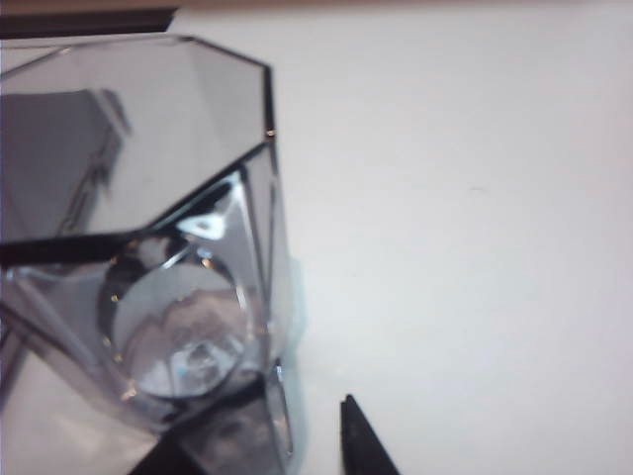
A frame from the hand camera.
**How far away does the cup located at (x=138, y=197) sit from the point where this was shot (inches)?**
Roughly 9in

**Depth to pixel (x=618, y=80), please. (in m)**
Roughly 0.29m

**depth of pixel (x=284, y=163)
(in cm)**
Roughly 25cm

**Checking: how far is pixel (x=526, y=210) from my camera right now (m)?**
Roughly 0.22m

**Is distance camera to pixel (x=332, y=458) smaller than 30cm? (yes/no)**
Yes

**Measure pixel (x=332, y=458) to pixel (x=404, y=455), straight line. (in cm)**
Roughly 2cm

